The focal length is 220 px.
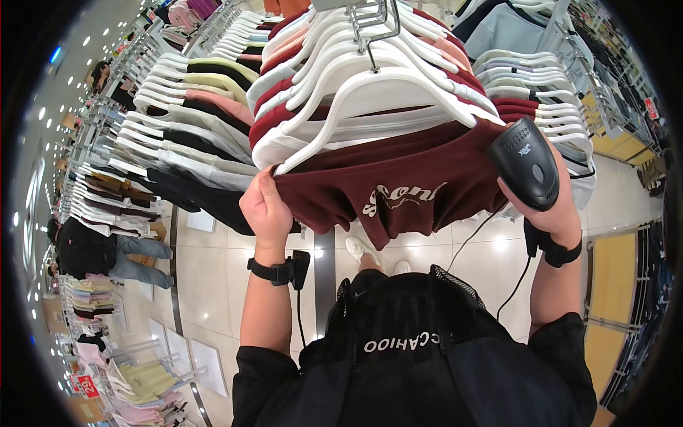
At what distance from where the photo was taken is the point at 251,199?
281 mm

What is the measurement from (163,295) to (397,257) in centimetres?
226.2

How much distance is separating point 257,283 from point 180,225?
192.2 centimetres

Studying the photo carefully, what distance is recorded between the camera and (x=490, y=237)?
4.126 feet

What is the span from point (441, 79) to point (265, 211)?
0.28 metres

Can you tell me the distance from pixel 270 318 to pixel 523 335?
1.518 ft

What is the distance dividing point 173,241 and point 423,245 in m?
2.18

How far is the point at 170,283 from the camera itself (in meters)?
1.46

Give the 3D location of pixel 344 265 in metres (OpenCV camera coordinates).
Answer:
(-0.018, 0.295, 1.384)

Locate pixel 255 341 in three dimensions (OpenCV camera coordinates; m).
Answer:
(-0.153, 0.205, 0.302)

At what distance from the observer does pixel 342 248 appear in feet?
4.62

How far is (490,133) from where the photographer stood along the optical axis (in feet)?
0.56

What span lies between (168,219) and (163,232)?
0.14 metres

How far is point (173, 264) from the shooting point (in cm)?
158.6

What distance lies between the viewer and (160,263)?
1.58m

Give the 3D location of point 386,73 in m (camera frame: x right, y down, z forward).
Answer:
(0.028, -0.106, 0.131)

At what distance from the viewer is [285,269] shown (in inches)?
13.66

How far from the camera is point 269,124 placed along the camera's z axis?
0.25 meters
